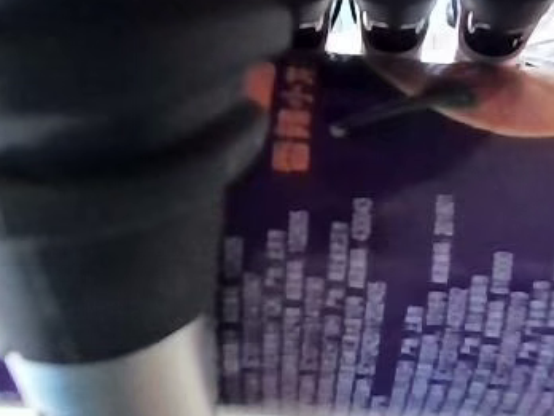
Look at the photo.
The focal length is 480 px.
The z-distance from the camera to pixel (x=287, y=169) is 8 cm.
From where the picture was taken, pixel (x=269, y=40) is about 6 cm away.
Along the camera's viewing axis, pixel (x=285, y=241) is 8 cm out.
